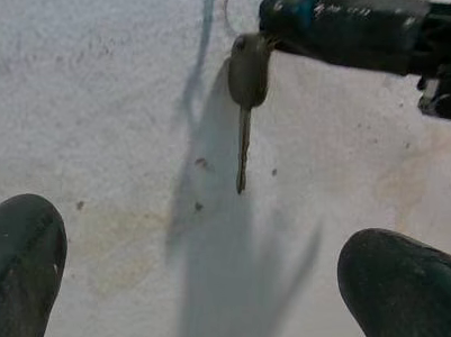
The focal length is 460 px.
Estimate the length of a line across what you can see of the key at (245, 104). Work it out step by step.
Real size: about 8.7 cm
Endpoints: (239, 192), (250, 34)
Size in the image = sqrt((250 - 239)^2 + (192 - 34)^2) = 158 px
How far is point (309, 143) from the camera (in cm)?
27.8
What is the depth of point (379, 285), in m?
0.09
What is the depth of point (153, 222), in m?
0.24
